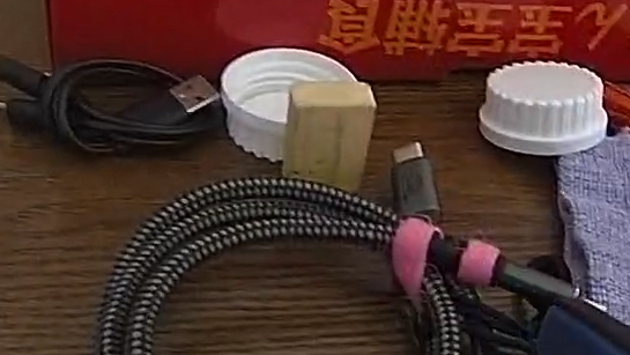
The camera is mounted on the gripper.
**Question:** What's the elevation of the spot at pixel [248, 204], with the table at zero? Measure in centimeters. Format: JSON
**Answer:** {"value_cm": 1.7}

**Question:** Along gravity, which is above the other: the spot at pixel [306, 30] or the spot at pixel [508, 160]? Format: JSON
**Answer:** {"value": "spot at pixel [306, 30]"}

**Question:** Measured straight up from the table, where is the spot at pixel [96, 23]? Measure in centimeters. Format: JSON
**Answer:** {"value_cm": 2.7}

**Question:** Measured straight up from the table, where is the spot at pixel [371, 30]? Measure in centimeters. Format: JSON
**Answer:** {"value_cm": 2.5}

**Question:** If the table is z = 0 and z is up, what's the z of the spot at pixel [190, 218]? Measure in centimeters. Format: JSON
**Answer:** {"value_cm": 1.6}

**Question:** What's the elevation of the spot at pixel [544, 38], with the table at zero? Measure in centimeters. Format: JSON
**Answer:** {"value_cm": 2.2}

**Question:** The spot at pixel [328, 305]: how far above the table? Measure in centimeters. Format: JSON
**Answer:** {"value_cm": 0.0}

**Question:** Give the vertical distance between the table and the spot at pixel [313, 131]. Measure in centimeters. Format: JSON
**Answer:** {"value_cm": 2.4}

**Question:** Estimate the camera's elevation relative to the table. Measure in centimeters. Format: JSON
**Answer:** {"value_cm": 15.9}

